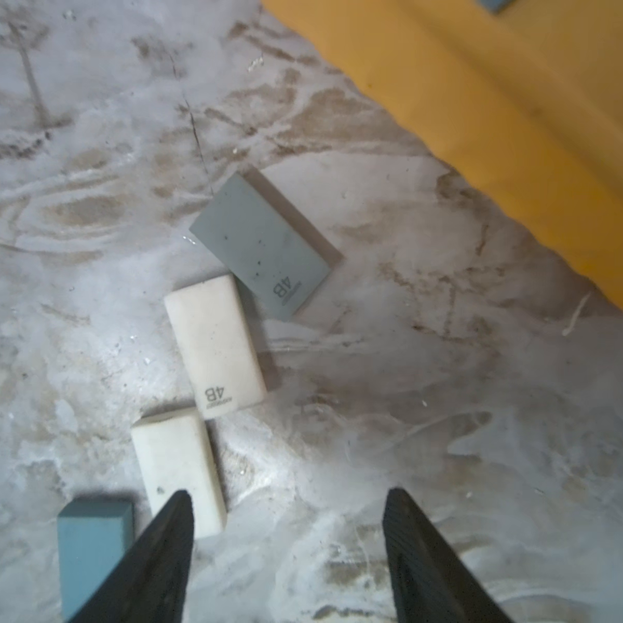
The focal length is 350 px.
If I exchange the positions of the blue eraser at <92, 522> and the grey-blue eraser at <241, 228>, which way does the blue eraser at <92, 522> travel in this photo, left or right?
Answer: right
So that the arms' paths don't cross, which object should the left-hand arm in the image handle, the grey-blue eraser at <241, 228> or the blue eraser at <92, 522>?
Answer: the blue eraser
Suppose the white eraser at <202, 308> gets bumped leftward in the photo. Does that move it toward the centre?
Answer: no
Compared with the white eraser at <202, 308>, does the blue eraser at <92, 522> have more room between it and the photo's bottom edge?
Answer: no
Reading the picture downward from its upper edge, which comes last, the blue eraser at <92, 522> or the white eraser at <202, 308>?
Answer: the blue eraser
